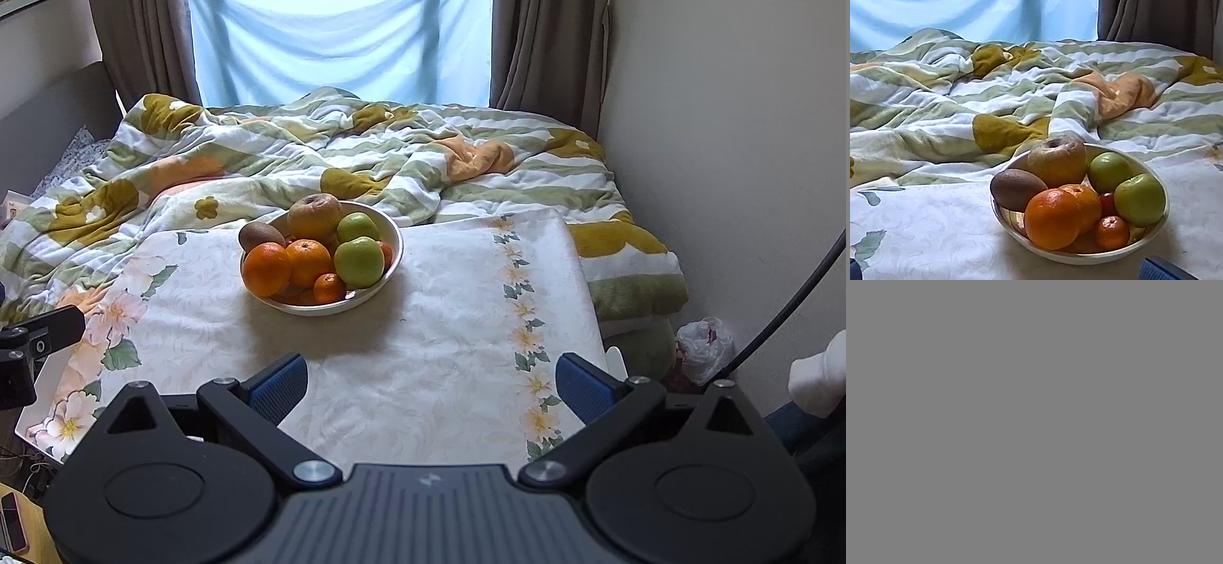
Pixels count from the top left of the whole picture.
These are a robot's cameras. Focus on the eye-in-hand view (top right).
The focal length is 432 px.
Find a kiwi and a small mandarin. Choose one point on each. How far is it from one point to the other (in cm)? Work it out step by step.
Kiwi: pixel (1017, 188), depth ≈ 42.6 cm
Small mandarin: pixel (1112, 230), depth ≈ 41.2 cm
Gap across the image ≈ 10.2 cm
Depth gap = 42.6 − 41.2 = 1.4 cm
Total distance = √(gap across the image² + depth gap²) = √(10.2² + 1.4²) = 10.3 cm
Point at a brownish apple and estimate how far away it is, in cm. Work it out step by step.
Location: (1057, 159)
Opposite edges: (1028, 166), (1086, 157)
Size in pixels = √((1086 − 1028)² + (166 − 157)²) = 59 px
Actual size ≈ 6.6 cm
Depth = focal length × actual size ÷ size in pixels = 432 × 6.6 ÷ 59 = 48.3 cm
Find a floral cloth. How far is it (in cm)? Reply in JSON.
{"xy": [942, 279], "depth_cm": 41.0}
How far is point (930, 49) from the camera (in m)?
1.327
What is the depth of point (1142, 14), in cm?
145.9
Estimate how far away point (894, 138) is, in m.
0.898
